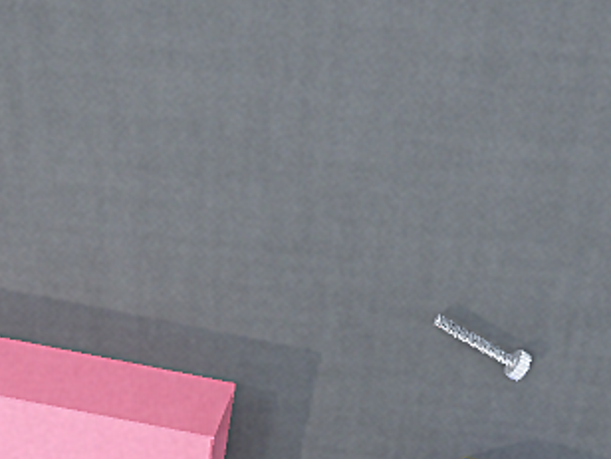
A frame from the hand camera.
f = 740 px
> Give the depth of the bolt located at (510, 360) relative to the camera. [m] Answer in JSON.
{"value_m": 0.230}
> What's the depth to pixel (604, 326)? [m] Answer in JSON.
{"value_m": 0.230}
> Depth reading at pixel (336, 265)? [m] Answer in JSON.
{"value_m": 0.234}
